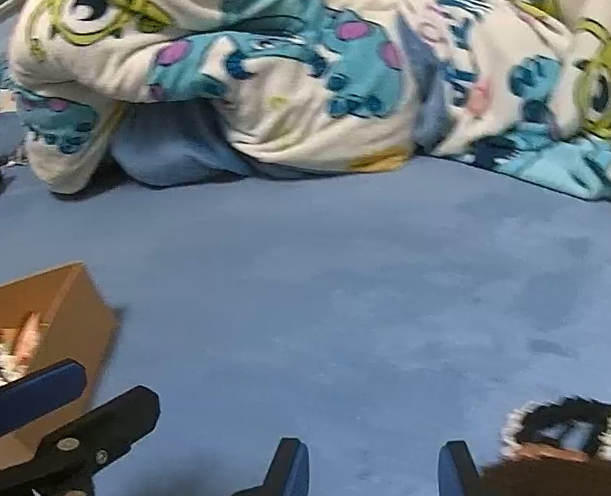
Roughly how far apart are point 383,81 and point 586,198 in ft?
0.866

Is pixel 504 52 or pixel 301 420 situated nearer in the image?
pixel 301 420

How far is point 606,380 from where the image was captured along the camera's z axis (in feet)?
0.838

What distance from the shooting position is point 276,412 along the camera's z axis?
304 millimetres

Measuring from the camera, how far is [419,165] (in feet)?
1.849

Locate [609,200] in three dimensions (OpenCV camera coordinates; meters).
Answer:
(0.321, -0.064, 0.421)

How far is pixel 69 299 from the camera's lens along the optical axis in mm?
359

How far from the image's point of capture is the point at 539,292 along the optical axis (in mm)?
338

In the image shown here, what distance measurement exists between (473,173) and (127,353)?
0.424m

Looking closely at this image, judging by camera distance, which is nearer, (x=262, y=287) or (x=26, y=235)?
(x=262, y=287)

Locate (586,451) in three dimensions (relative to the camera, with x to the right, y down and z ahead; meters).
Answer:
(0.155, 0.109, 0.204)

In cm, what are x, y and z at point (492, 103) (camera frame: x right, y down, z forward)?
(22.2, -18.6, 52.2)

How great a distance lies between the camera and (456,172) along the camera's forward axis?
532 millimetres

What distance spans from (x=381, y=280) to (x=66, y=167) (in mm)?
560

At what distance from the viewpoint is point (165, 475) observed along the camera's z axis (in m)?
0.278

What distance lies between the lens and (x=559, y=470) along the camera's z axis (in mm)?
185

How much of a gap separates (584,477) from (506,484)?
0.041 m

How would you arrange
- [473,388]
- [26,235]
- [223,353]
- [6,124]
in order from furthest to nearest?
[6,124]
[26,235]
[223,353]
[473,388]

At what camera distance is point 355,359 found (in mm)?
326

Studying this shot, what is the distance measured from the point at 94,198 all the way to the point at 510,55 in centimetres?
66.1

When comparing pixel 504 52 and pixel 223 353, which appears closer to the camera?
pixel 223 353

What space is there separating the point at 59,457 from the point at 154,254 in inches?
16.82

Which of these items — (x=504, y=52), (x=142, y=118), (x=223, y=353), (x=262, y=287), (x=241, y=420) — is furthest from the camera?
(x=142, y=118)
